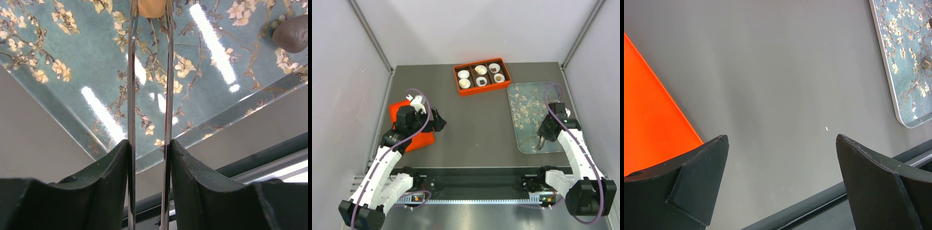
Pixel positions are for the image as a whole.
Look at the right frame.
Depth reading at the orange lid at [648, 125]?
~0.258 metres.
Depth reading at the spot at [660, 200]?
~0.068 metres.
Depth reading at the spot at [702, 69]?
~0.293 metres.
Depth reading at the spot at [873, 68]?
~0.447 metres.
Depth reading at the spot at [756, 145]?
~0.323 metres.
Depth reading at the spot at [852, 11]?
~0.428 metres.
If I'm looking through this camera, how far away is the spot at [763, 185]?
~0.325 metres.
